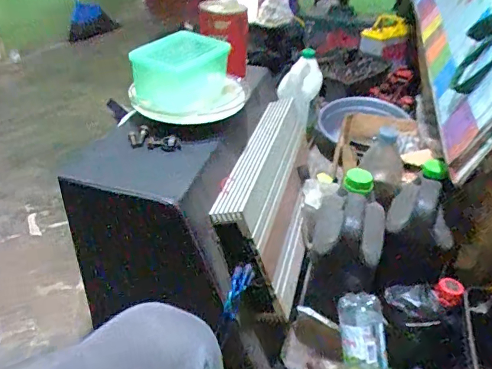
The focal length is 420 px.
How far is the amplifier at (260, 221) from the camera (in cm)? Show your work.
Opposite edges: (271, 101), (266, 320)
True size ≈ 40.9 cm
Size in the image = sqrt((271 - 266)^2 + (320 - 101)^2) = 219 px
Distance = focal length * true size / size in the image = 420 * 40.9 / 219 = 78.4 cm
